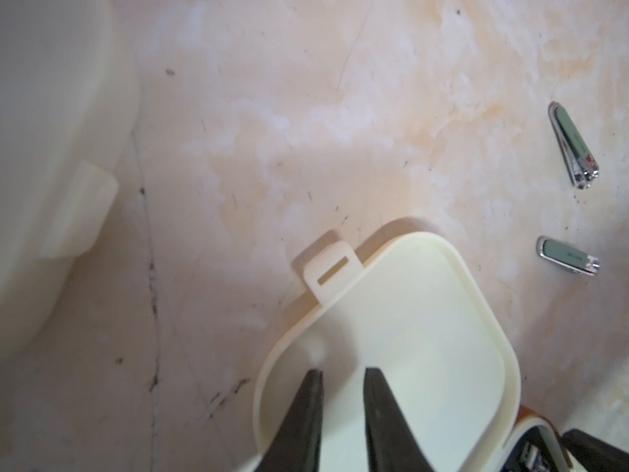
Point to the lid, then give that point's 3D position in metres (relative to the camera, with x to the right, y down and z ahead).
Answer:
[401, 327], at (0.037, 0.036, 0.110)

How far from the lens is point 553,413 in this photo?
159 millimetres

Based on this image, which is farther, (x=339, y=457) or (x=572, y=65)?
(x=572, y=65)

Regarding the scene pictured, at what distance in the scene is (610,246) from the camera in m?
0.181

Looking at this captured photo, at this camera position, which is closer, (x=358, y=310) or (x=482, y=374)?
(x=358, y=310)

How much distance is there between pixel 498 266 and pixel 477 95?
0.085 meters

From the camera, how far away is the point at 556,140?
0.500 ft

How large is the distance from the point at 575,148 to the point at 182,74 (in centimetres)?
21.2

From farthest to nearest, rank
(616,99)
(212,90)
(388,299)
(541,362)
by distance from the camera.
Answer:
(616,99)
(541,362)
(388,299)
(212,90)

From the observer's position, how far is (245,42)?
88mm

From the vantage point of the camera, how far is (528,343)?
0.482ft

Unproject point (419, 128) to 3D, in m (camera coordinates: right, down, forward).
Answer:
(0.047, -0.045, 0.114)

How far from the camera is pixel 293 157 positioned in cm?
9.5

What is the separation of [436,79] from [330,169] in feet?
0.226

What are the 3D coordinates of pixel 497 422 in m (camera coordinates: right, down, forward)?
(0.089, 0.085, 0.121)

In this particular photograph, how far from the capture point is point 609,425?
0.188 m

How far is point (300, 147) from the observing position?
0.096 m

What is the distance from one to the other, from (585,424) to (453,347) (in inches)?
6.45
